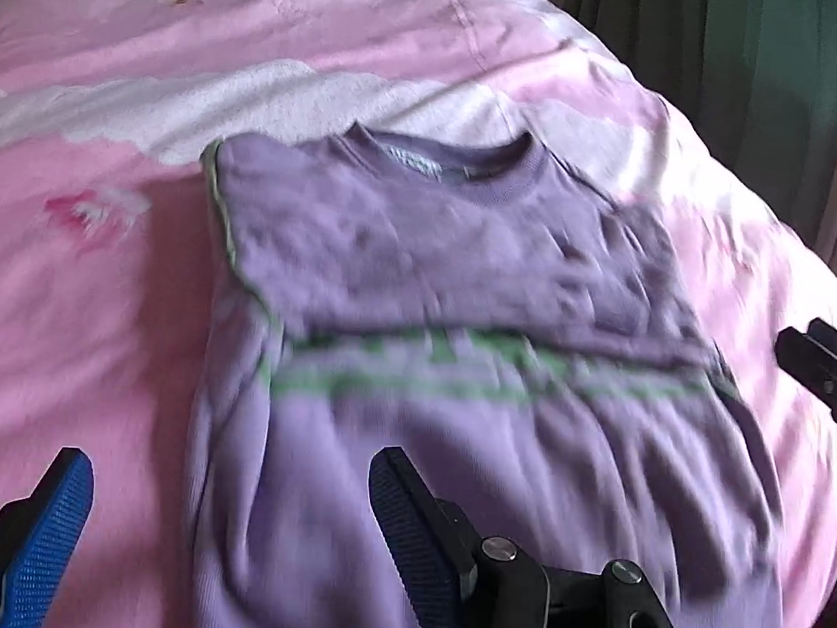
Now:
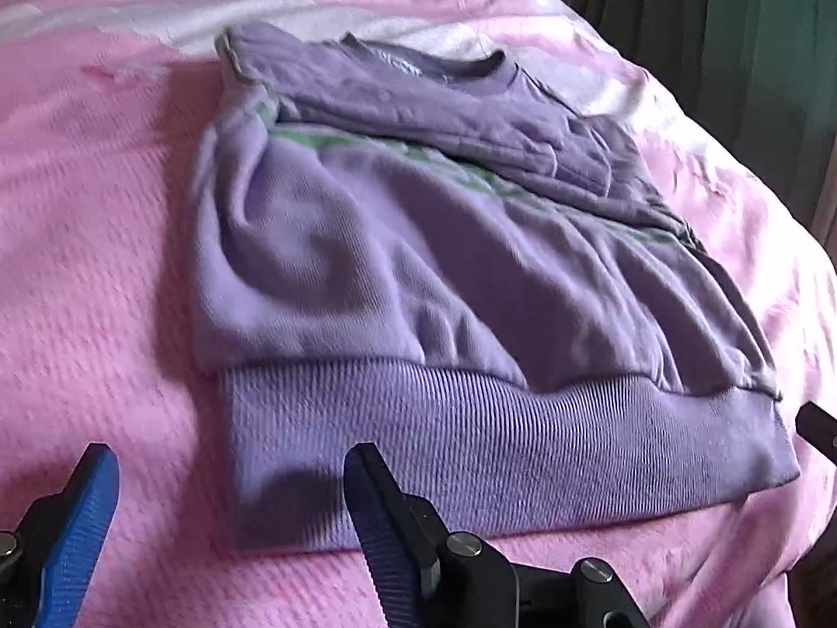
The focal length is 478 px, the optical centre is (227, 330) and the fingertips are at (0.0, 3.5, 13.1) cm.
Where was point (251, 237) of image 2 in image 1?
[256, 591]
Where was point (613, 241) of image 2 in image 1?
[642, 435]
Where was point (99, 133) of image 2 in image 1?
[72, 335]
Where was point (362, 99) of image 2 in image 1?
[380, 284]
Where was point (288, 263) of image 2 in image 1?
[294, 625]
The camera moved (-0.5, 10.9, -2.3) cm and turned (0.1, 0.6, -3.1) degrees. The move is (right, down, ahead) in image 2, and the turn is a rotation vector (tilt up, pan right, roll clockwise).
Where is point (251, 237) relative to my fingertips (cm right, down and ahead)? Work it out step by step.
Match in image 1: (256, 591)
Lens distortion: too large to triangulate
Estimated depth ≈ 15.0 cm
Right of the camera = (x − centre x) × depth ÷ focal length = (251 − 227) × 15.0 ÷ 478 = 0.8 cm
Down from the camera = (y − centre y) × depth ÷ focal length = (237 − 330) × 15.0 ÷ 478 = -2.9 cm
From the fingertips = (right, down, depth) − fingertips = (0.8, -2.9, 15.0) − (0.0, 3.5, 13.1) = (0.8, -6.4, 1.9) cm
Between the fingers? no
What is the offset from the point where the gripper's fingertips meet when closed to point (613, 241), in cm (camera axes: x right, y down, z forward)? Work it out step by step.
Match in image 1: (642, 435)
Lens distortion: too large to triangulate
Estimated depth ≈ 18.3 cm
Right of the camera ≈ 19.9 cm
Down from the camera ≈ -4.6 cm
From the fingertips = (right, down, depth) − fingertips = (19.9, -4.6, 18.3) − (0.0, 3.5, 13.1) = (19.9, -8.1, 5.2) cm
Between the fingers? no
